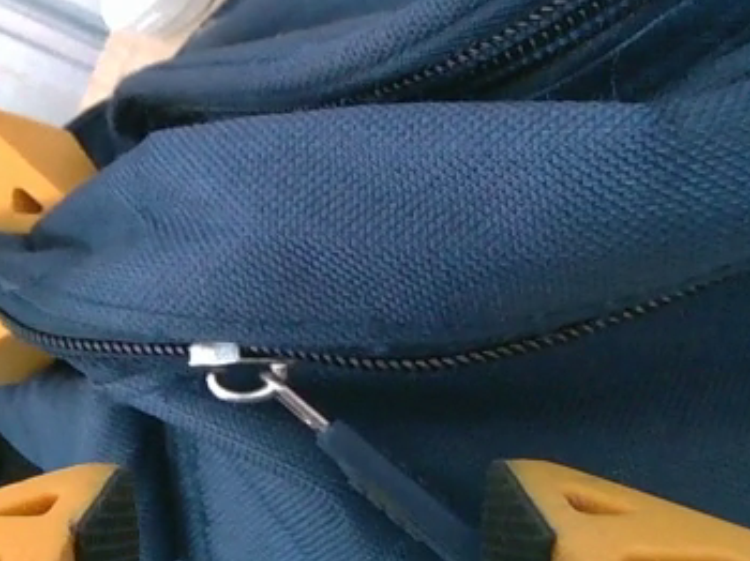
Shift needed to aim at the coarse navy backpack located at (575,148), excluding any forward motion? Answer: Right by 0.028 meters, up by 0.036 meters
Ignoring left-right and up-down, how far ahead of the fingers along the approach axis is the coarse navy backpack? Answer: 0.016 meters
